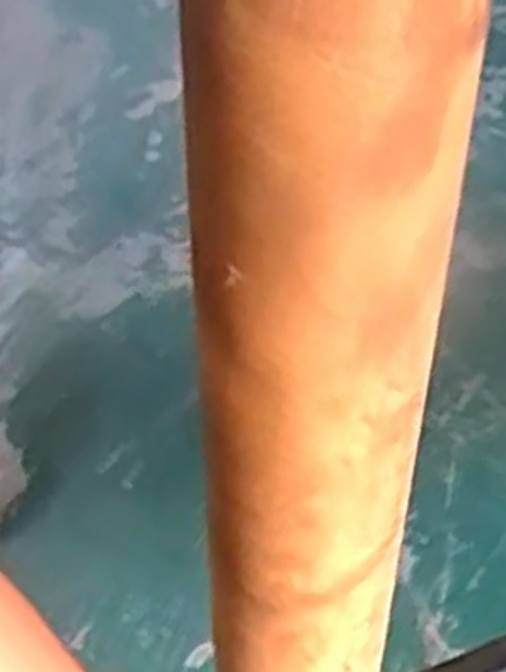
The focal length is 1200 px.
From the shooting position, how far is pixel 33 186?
211.3 cm

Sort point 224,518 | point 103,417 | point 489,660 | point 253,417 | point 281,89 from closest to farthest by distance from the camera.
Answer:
point 281,89 < point 253,417 < point 224,518 < point 489,660 < point 103,417

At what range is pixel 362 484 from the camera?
463 mm

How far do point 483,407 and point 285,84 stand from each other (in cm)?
159.8

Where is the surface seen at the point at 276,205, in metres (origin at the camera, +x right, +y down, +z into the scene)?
(0.007, -0.038, 0.362)

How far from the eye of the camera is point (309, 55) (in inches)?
12.69

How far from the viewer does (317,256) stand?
370mm

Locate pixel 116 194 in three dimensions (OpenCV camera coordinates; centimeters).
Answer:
(-22.5, -23.2, 206.3)

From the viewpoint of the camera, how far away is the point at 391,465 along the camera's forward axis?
46.7 centimetres

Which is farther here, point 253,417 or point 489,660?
point 489,660

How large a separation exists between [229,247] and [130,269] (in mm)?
1658

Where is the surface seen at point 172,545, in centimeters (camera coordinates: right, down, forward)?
(-11.6, 30.3, 172.0)

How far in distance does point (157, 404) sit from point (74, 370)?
16.9 cm

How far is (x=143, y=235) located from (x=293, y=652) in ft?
5.096

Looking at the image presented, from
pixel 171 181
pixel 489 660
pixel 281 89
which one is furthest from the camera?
pixel 171 181

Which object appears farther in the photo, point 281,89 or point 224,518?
point 224,518

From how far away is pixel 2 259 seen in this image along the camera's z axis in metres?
2.089

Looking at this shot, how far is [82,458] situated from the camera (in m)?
1.811

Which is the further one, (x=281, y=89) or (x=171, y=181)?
(x=171, y=181)

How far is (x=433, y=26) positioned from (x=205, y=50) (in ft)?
0.213

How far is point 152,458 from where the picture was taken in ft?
5.853

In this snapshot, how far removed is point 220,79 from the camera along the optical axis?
1.131 feet

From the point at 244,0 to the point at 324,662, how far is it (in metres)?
0.329
